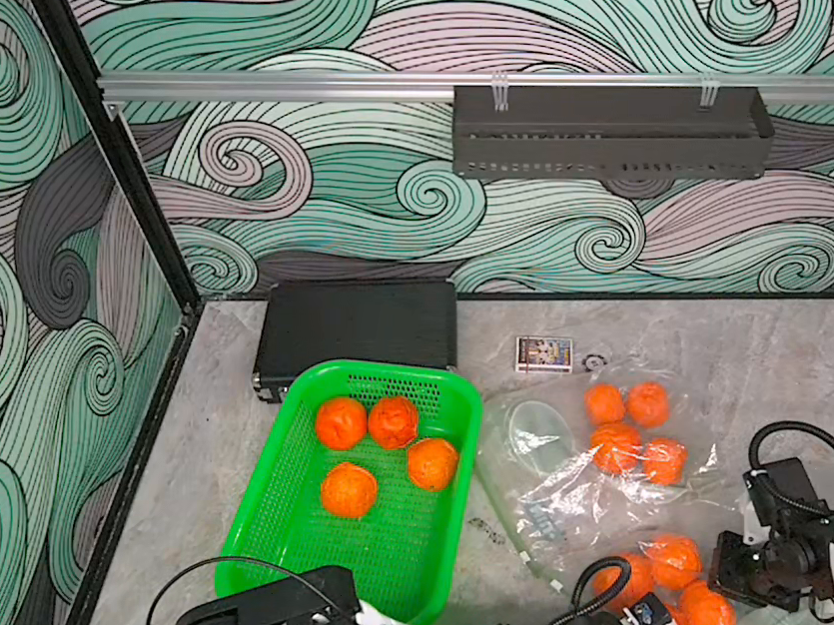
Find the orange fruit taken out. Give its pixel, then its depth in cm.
(341, 422), 98.7 cm
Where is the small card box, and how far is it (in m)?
(534, 354), 1.135 m
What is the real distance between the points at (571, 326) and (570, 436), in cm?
22.4
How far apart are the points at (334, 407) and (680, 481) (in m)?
0.486
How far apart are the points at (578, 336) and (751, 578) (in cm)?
49.8
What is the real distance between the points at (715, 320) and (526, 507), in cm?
47.9
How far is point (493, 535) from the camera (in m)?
0.957
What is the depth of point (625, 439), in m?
0.972
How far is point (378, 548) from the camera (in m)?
0.936
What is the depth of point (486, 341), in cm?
117.8
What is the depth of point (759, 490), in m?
0.761
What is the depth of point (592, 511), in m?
0.949
